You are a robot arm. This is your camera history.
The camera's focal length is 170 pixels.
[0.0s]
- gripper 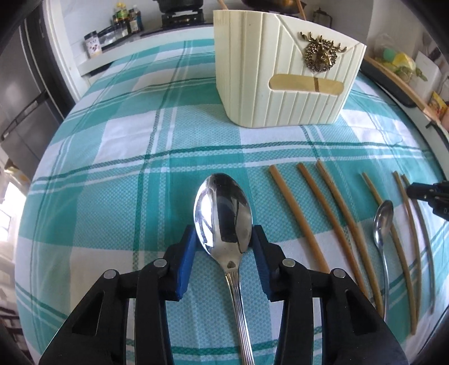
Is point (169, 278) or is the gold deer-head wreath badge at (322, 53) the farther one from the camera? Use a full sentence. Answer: Of the pair point (169, 278) and the gold deer-head wreath badge at (322, 53), the one farther out is the gold deer-head wreath badge at (322, 53).
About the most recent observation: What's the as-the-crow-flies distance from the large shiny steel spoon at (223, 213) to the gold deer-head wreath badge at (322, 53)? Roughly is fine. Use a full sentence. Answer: The vector from the large shiny steel spoon at (223, 213) to the gold deer-head wreath badge at (322, 53) has a length of 17 cm.
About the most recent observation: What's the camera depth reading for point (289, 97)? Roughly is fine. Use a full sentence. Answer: Seen from the camera, point (289, 97) lies at a depth of 15 cm.
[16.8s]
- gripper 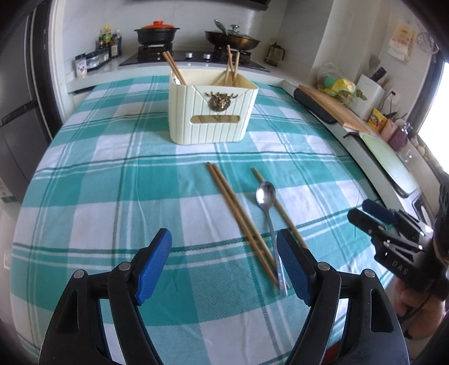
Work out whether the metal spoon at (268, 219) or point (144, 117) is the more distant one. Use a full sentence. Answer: Comparing how far the metal spoon at (268, 219) and point (144, 117) are from the camera, the farther is point (144, 117).
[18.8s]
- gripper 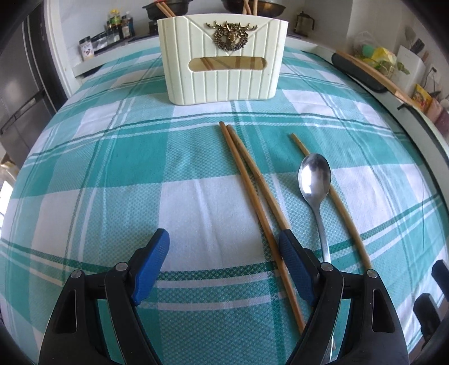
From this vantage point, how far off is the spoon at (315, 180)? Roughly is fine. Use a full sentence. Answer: The range from the camera to the spoon at (315, 180) is 13 cm.
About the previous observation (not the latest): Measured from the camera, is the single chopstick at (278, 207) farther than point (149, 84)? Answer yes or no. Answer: no
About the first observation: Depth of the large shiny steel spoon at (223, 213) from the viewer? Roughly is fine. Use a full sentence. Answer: In camera coordinates, the large shiny steel spoon at (223, 213) has a depth of 12 cm.
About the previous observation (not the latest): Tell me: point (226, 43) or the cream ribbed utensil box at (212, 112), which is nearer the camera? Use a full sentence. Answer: Comparing how far point (226, 43) and the cream ribbed utensil box at (212, 112) are from the camera, the nearer is the cream ribbed utensil box at (212, 112).
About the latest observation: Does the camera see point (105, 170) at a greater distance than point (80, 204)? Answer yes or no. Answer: yes
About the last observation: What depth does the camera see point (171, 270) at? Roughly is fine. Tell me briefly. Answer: The z-distance from the camera to point (171, 270) is 11 cm.
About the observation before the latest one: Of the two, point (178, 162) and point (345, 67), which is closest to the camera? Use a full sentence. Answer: Comparing point (178, 162) and point (345, 67), the smaller distance from the camera belongs to point (178, 162).
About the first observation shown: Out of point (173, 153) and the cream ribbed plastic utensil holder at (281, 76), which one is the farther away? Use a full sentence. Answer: Given point (173, 153) and the cream ribbed plastic utensil holder at (281, 76), the farther one from the lens is point (173, 153).
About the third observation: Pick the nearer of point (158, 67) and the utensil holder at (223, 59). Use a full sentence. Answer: From the camera's viewpoint, the closer of point (158, 67) and the utensil holder at (223, 59) is the utensil holder at (223, 59).
